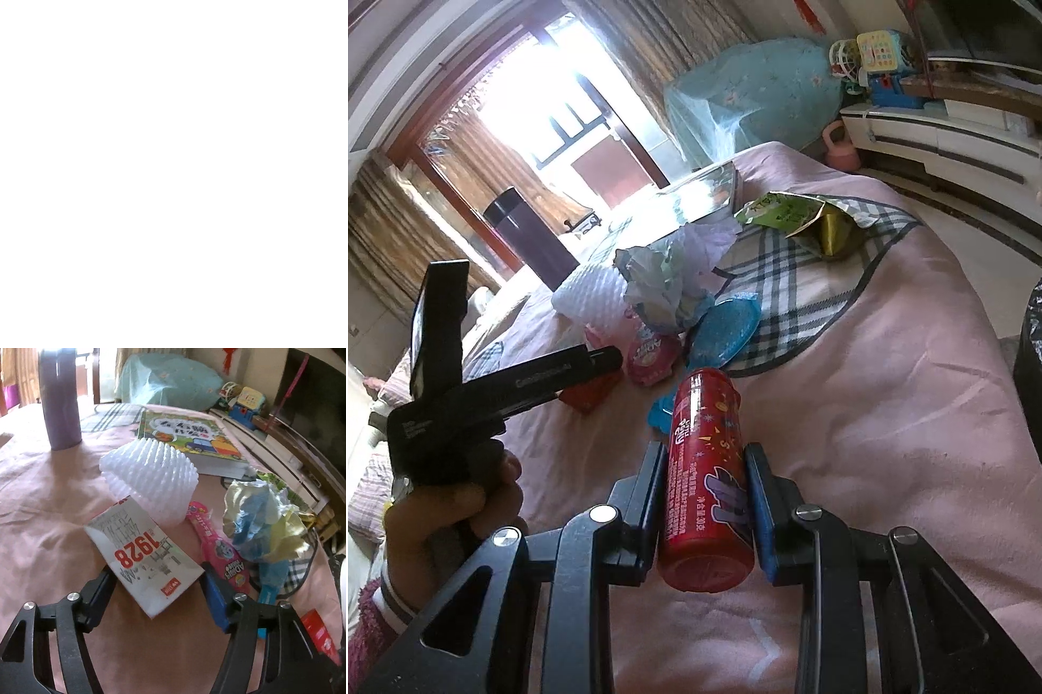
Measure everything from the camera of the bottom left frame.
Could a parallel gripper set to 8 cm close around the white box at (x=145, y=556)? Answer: Yes
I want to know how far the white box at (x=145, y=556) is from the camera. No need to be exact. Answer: 10 cm
